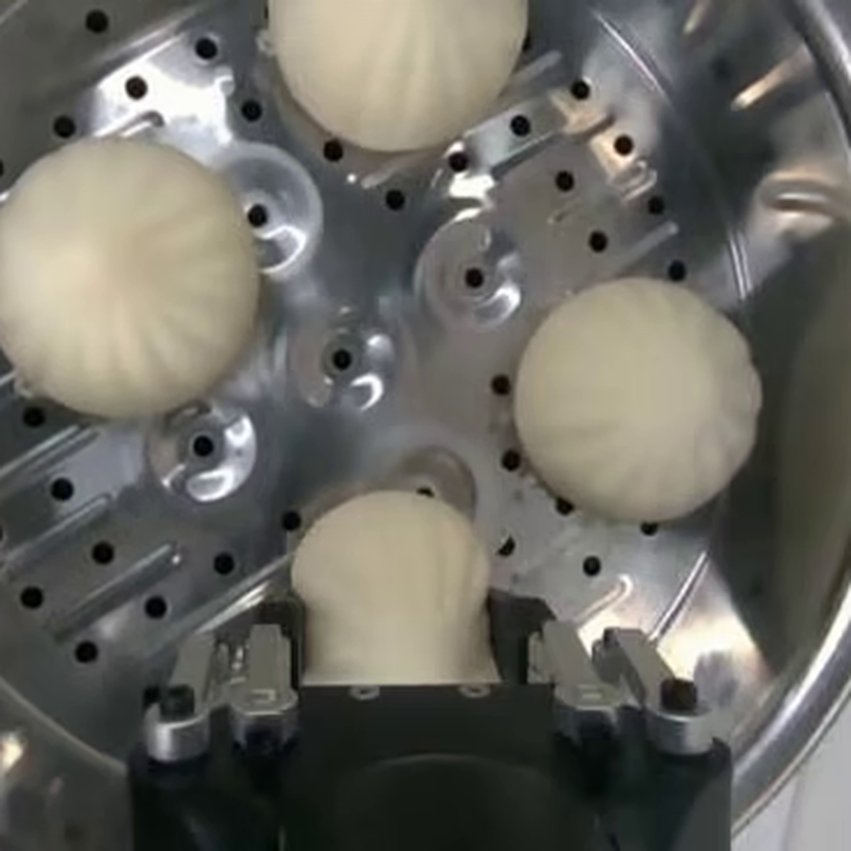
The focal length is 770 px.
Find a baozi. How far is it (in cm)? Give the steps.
Position in the image: (394, 583)
Edges: (302, 597), (489, 582)
Size in the image = sqrt((489 - 302)**2 + (597 - 582)**2) = 188 px
Real size ~ 5.6 cm
Distance = focal length * real size / size in the image = 770 * 5.6 / 188 = 22.9 cm
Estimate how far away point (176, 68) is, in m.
0.233
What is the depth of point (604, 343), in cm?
21.9
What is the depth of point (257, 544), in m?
0.240
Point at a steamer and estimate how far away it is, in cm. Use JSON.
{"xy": [84, 544], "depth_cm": 23.3}
